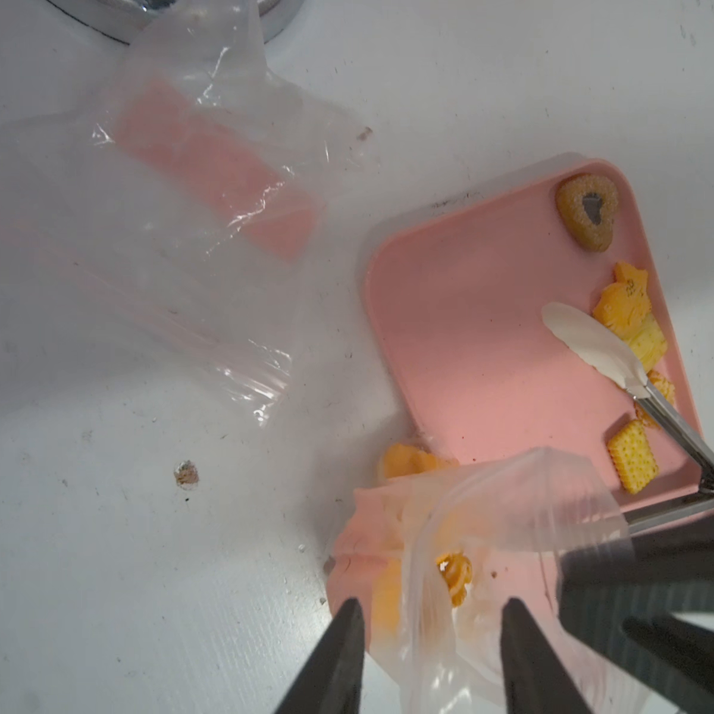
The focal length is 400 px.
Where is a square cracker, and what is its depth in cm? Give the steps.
Location: (632, 463)
Edge pixels: (621, 427), (646, 485)
Size in the image = sqrt((646 - 621)^2 + (485 - 427)^2) = 63 px
True size ≈ 4.7 cm
Distance from the camera = focal length * true size / size in the image = 400 * 4.7 / 63 = 29.8 cm
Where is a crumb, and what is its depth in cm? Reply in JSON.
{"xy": [185, 475], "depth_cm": 15.6}
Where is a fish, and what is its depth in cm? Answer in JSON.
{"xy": [623, 302], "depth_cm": 26.4}
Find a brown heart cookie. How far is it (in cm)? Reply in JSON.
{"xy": [585, 213], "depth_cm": 23.9}
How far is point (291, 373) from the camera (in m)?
0.17
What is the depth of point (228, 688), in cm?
17.6
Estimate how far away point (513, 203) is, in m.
0.22
